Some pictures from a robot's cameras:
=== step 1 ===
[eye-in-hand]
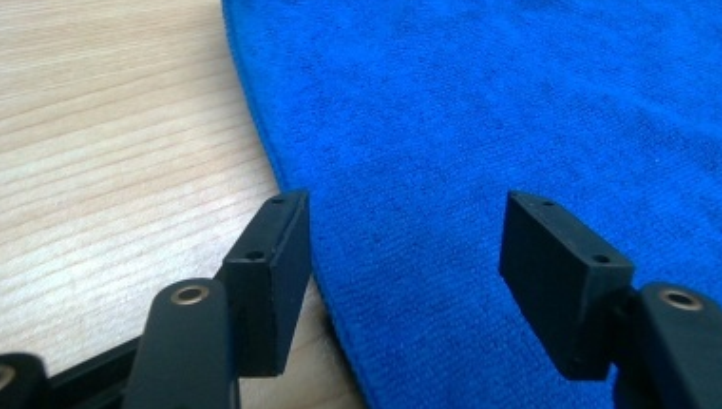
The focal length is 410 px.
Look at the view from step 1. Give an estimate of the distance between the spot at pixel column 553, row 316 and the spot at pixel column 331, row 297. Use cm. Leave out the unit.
8.1

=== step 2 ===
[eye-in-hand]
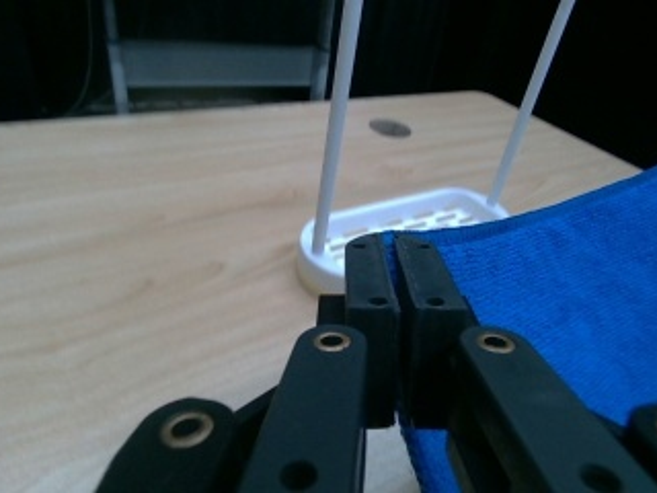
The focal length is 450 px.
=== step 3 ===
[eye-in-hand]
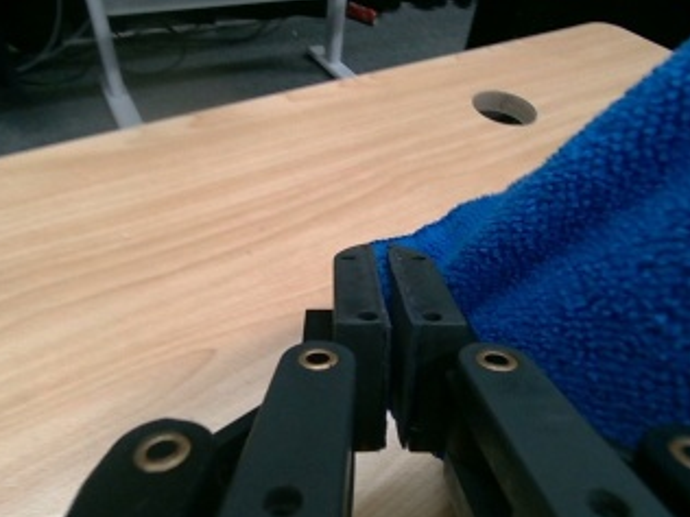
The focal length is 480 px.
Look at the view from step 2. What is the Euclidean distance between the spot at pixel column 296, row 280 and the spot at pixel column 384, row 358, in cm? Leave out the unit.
20.3

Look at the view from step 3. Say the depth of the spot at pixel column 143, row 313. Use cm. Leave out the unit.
20.7

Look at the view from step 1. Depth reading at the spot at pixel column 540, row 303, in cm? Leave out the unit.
8.5

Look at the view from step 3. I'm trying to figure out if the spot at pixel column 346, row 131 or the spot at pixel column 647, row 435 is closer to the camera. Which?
spot at pixel column 647, row 435

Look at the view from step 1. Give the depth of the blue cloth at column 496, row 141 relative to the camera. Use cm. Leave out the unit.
18.3

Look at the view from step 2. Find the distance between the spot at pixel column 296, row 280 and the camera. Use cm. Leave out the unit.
28.0

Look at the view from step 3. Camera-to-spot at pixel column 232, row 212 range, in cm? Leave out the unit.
25.5

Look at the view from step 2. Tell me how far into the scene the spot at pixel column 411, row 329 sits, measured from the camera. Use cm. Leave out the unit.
7.9

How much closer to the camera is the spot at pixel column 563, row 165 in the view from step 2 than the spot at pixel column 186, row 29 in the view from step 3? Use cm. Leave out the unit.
130.8

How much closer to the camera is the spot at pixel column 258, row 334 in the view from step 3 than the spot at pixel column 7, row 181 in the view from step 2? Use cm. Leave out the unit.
11.4

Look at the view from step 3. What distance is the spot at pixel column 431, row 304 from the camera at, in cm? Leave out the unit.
8.3

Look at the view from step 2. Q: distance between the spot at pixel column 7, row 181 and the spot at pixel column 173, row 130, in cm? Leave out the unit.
14.3

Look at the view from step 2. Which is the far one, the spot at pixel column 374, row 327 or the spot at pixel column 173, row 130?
spot at pixel column 173, row 130

